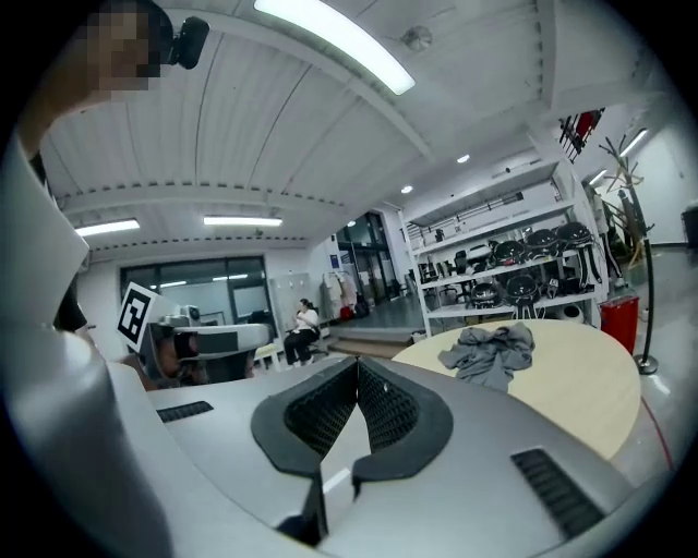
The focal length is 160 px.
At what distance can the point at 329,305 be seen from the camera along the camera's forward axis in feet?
14.99

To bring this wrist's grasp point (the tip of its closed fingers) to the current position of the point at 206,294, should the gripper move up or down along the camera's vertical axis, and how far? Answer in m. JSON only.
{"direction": "down", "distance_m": 0.342}

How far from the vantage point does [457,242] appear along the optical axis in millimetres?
1697

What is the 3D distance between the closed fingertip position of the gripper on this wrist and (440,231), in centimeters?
211.1

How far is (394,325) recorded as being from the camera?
3139 millimetres

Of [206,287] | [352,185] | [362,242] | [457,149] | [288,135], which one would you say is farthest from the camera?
[362,242]

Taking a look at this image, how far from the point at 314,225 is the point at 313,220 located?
0.798ft

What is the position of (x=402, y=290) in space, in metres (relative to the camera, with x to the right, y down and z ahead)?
(2.066, 0.572, 7.086)

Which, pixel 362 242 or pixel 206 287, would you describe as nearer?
pixel 206 287

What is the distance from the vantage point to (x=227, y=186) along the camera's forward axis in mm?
1730

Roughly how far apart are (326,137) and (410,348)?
7.243 ft

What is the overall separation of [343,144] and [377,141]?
44.6 cm

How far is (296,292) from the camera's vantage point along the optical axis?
369.0 cm

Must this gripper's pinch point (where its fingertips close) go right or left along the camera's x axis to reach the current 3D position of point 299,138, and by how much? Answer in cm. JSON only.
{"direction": "left", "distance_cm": 62.1}

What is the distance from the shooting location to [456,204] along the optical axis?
162.2cm

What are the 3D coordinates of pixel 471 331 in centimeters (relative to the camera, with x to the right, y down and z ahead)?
(54.2, 25.6, 65.9)

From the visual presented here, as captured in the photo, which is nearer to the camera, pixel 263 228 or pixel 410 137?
pixel 410 137

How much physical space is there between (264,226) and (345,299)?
2.95 metres

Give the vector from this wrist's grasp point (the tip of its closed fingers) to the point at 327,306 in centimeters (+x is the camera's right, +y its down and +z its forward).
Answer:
(-80.3, 78.2, 448.1)

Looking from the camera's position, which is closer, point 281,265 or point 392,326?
point 392,326

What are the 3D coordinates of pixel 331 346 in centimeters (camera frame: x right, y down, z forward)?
(-53.1, 144.7, 329.1)

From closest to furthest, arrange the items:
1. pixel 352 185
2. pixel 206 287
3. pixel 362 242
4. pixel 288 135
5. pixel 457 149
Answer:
pixel 288 135 < pixel 457 149 < pixel 352 185 < pixel 206 287 < pixel 362 242

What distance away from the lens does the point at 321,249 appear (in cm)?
496.6

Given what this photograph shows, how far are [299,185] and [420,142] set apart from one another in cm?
180.3

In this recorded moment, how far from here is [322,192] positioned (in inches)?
101.23

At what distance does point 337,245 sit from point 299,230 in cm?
174.6

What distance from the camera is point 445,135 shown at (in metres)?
1.66
